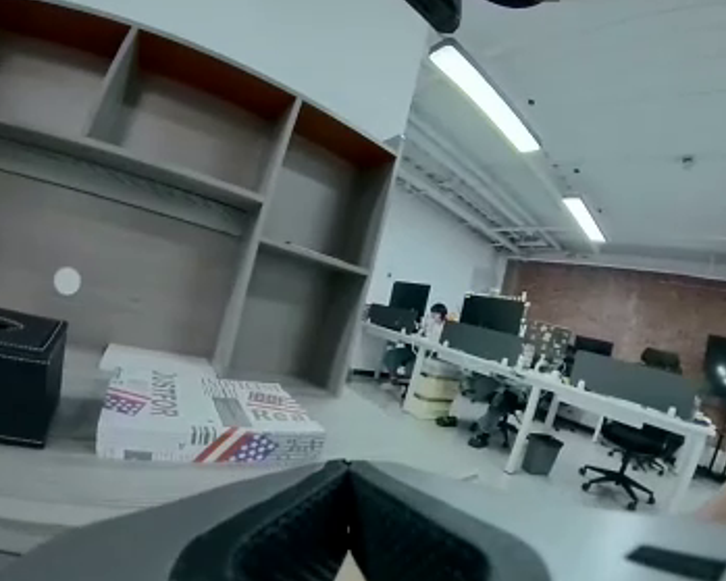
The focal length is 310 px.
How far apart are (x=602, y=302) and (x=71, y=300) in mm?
5919

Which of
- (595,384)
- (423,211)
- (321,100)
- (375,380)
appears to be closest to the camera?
(321,100)

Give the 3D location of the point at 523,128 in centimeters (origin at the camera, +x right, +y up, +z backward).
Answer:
(119.6, 120.6, -207.4)

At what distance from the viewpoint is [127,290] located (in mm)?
501

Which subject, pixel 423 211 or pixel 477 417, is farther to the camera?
pixel 423 211

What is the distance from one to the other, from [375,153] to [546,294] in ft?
18.09

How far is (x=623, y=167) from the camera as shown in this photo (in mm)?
2662

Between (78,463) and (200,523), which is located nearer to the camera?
(200,523)

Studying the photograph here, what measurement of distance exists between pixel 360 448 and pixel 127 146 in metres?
0.67

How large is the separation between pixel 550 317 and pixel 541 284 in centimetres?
62.1

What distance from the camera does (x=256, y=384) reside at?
466mm

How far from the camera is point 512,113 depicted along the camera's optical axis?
196.4 cm

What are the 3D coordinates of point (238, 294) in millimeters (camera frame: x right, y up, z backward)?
(-212, -6, -508)

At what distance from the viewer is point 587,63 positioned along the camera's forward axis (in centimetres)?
171.3

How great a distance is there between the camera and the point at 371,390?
383.0 centimetres

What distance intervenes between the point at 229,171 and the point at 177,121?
0.14 meters

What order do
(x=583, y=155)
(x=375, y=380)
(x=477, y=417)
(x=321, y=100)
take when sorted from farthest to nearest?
(x=375, y=380), (x=477, y=417), (x=583, y=155), (x=321, y=100)

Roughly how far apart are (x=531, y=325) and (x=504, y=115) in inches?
65.77

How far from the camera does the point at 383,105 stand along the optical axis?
0.80 m

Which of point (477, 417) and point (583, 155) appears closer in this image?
point (583, 155)

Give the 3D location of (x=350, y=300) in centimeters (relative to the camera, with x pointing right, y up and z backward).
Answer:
(-2.8, -2.3, -69.7)

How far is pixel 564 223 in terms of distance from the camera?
14.525ft

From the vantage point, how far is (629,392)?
1674mm
